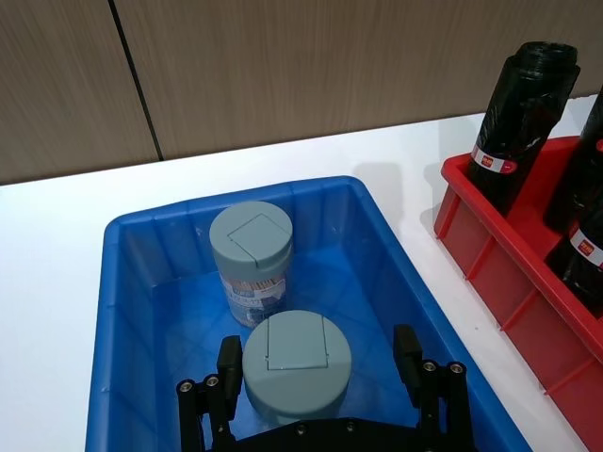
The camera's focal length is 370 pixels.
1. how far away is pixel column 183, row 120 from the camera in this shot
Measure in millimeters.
The camera is separated from pixel column 183, row 120 by 376 millimetres.
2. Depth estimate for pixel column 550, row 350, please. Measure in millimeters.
Measured from the camera, pixel column 550, row 350 is 225 millimetres away.
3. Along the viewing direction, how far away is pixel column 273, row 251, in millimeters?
From the lens, pixel column 273, row 251 is about 201 millimetres away.
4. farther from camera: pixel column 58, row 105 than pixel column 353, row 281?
yes
